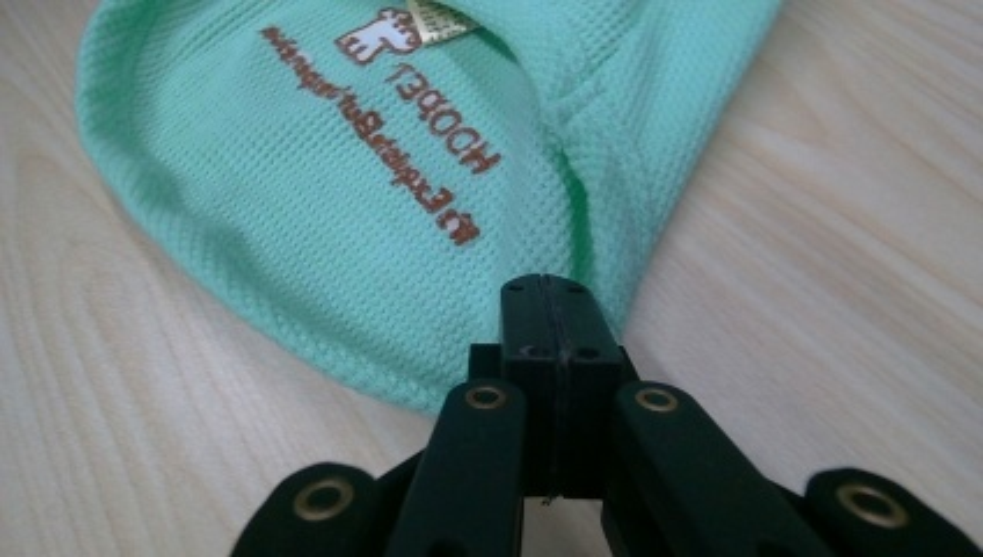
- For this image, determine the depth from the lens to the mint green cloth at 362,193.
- It's 136mm away.
